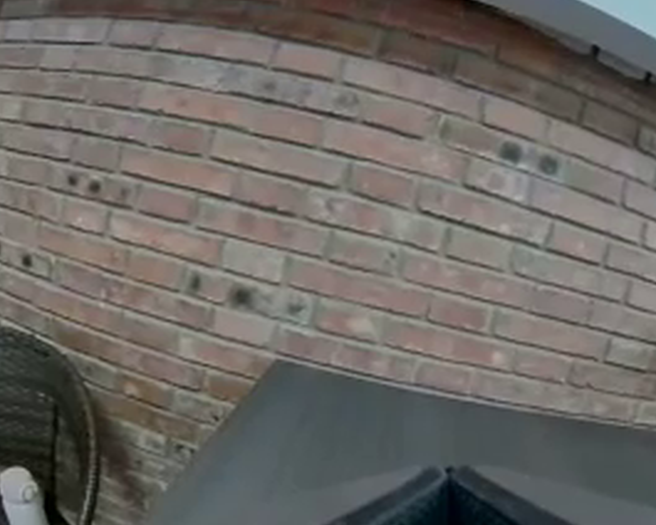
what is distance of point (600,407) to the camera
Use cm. 56.1cm
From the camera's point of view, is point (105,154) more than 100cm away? No
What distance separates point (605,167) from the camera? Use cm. 52.7cm
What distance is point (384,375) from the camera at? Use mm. 629mm
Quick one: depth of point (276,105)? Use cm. 62.4cm
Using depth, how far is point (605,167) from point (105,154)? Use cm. 91.4cm
